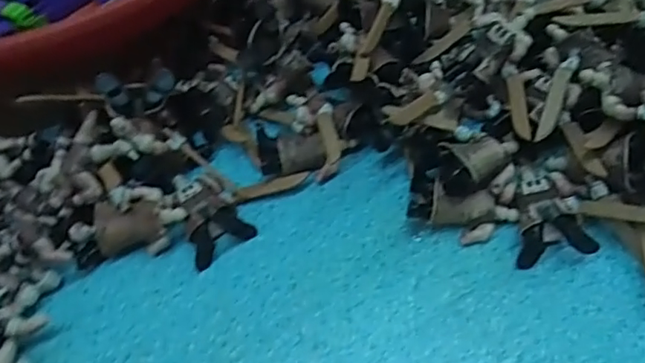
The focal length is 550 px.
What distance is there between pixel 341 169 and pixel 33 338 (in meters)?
0.189

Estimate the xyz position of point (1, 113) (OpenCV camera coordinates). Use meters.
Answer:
(-0.193, -0.041, 0.332)

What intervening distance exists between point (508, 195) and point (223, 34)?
21.1cm

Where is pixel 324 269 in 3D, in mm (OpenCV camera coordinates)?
(1, 48, 299)

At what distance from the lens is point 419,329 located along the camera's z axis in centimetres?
27.6

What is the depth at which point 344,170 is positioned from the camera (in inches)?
13.27

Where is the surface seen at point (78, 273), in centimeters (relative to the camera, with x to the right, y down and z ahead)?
(-13.6, 5.1, 30.8)

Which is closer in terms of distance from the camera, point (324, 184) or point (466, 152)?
point (466, 152)

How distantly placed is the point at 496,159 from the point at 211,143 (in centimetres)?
17.1

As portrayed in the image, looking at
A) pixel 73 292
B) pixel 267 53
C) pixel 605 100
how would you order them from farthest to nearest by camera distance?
pixel 267 53
pixel 73 292
pixel 605 100

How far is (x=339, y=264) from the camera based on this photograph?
300mm

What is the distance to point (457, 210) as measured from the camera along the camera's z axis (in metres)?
0.295

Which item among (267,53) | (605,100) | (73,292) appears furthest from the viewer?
(267,53)

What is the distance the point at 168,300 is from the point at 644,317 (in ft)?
0.793

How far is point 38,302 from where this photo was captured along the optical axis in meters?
0.295

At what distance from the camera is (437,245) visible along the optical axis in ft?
0.990

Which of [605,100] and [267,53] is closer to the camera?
[605,100]

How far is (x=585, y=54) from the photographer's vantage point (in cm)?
30.9

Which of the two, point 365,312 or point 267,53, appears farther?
point 267,53

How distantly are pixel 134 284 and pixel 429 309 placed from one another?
159mm

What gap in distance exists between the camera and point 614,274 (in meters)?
0.285

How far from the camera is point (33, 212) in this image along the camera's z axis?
1.027 ft
